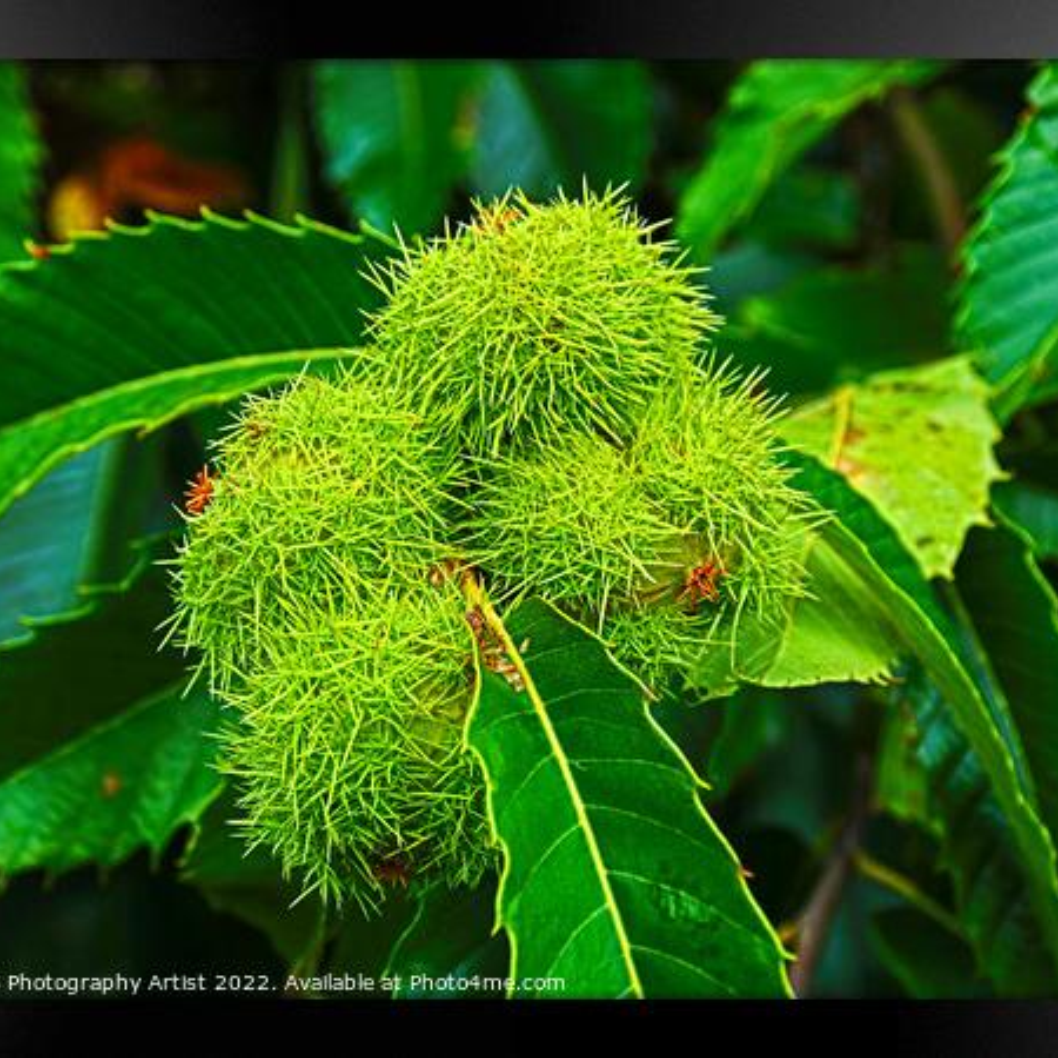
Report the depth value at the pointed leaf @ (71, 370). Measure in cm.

42.1 cm.

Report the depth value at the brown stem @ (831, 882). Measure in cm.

51.8 cm.

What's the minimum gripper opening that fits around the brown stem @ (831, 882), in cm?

0.5 cm.

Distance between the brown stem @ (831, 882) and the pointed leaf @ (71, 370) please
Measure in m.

0.198 m.

